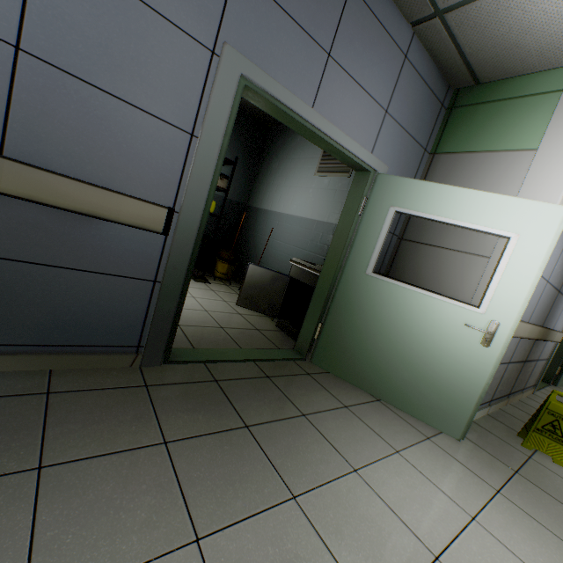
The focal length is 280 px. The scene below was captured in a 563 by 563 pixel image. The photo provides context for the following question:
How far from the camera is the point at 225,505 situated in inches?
48.9

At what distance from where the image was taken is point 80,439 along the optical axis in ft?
4.35

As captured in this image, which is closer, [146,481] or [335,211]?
[146,481]

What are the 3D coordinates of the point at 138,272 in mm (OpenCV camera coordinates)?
(-936, -60, 1843)

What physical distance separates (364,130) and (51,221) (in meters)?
2.49

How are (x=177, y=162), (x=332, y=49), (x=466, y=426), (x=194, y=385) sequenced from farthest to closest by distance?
(x=466, y=426) → (x=332, y=49) → (x=194, y=385) → (x=177, y=162)

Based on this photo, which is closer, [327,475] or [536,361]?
[327,475]

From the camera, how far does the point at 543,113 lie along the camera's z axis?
97.4 inches

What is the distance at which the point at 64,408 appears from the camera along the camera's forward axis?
147 centimetres

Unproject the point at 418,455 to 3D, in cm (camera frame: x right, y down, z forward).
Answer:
(100, 127, 205)

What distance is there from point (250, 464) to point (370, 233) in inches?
84.6

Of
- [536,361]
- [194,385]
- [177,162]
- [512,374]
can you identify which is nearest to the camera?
[177,162]

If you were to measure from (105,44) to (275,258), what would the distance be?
12.5ft

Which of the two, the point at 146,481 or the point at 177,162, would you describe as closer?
the point at 146,481

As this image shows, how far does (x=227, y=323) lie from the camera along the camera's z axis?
3.43 meters

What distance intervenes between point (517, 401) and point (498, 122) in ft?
12.5

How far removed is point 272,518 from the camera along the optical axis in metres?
1.25

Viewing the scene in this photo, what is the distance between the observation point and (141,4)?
145 centimetres

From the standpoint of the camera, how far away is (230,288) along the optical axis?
5.27 m

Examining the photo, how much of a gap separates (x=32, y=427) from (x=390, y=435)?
2.24 meters

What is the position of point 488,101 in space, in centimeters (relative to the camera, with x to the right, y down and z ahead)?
(208, -180, 282)

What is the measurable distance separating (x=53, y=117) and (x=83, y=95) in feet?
0.61

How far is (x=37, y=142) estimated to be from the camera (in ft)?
4.57
